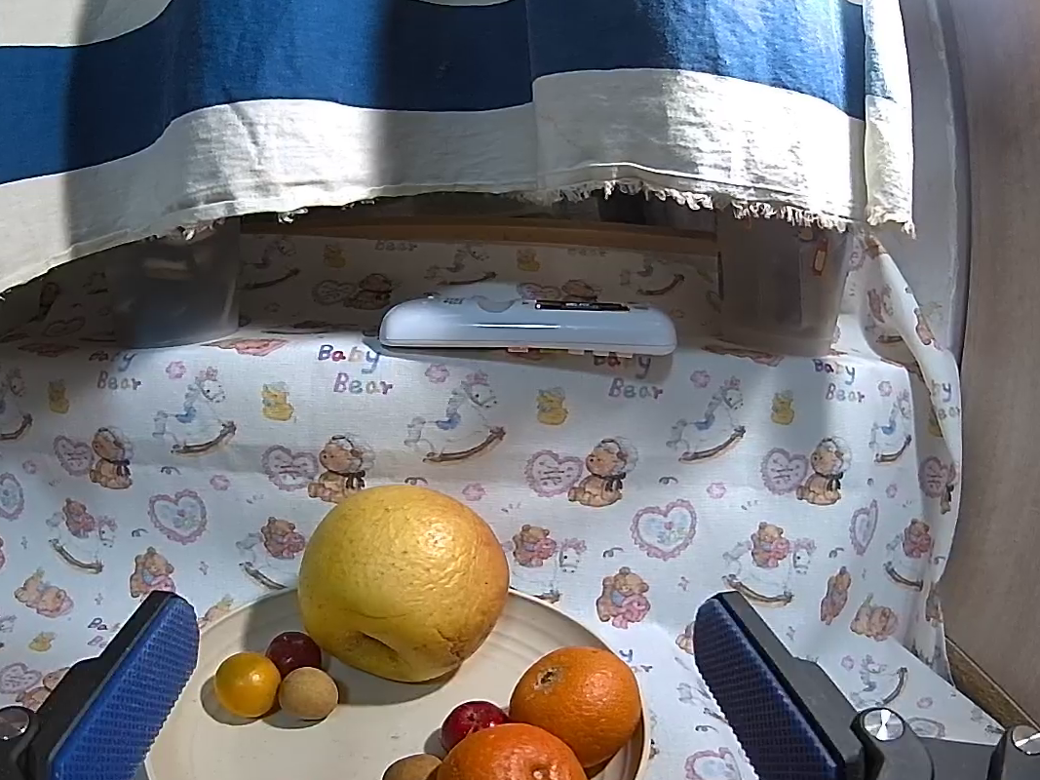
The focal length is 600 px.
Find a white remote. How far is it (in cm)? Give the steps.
Location: (526, 328)
Edge pixels: (384, 313), (672, 322)
Apparent size = sqrt((672 - 384)**2 + (322 - 313)**2) = 288 px
True size ~ 13.7 cm
Depth = focal length * true size / apparent size = 600 * 13.7 / 288 = 28.5 cm
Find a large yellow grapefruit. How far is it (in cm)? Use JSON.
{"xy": [404, 581], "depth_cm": 22.1}
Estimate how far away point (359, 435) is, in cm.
29.0
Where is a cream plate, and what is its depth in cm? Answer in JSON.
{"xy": [214, 779], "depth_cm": 18.6}
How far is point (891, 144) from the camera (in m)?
0.19
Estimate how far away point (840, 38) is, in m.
0.19
